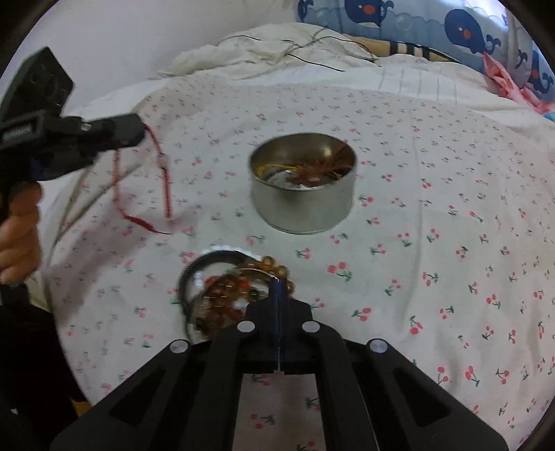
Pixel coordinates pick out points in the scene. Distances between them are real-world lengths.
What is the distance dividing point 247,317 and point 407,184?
0.204 metres

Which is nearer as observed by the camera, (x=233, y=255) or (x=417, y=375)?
(x=417, y=375)

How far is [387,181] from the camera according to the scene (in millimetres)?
204

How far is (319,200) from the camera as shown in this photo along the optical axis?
15.8 cm

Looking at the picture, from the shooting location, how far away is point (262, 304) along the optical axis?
0.316 ft

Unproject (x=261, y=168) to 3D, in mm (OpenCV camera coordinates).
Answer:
(-17, -63, 204)

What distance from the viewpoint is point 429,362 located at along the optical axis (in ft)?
0.308

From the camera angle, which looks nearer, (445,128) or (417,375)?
(417,375)

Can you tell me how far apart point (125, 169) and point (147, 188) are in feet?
0.305

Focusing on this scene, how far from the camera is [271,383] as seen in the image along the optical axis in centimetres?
10.9

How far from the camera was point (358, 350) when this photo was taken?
7.1 cm

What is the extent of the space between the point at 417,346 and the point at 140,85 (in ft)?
2.584

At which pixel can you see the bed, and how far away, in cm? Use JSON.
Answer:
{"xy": [433, 215], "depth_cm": 16.1}

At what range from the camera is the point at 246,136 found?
30.7 centimetres

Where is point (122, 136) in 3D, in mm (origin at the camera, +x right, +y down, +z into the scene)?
(-99, -61, 98)

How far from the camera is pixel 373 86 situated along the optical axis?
0.430 m

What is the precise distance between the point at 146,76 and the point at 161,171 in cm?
61.0
